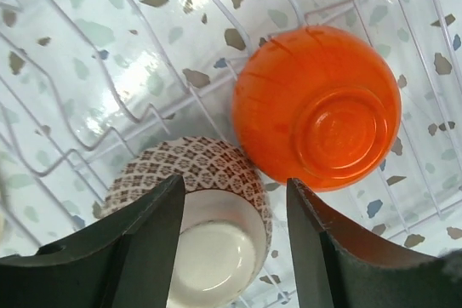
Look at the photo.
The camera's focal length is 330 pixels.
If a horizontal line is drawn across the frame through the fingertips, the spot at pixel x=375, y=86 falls above it.
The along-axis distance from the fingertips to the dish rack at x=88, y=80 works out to 10.3cm.
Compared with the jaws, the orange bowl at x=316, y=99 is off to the right.
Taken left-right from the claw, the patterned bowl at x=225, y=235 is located 0.6cm to the left.
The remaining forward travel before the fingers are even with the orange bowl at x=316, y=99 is 4.5cm.
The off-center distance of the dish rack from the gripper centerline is 10.9cm to the left.
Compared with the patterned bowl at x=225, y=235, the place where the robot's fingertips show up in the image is higher.
